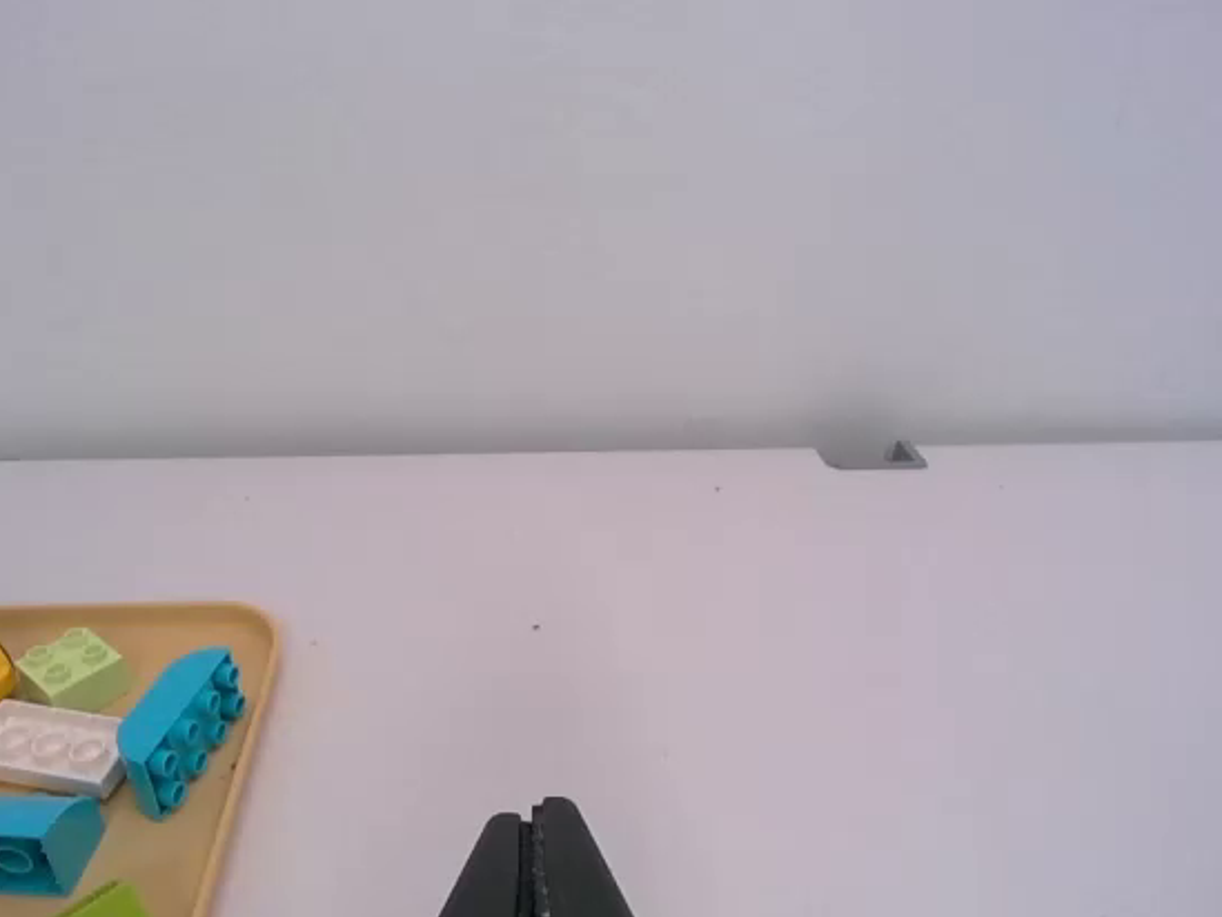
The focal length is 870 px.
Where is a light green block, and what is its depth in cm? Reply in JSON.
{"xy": [76, 673], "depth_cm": 35.9}
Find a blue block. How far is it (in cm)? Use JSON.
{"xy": [181, 720], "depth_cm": 32.3}
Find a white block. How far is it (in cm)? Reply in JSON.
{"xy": [36, 746], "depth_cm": 33.2}
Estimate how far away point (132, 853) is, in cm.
30.7
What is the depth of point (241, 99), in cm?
47.6
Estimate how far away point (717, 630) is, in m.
0.418
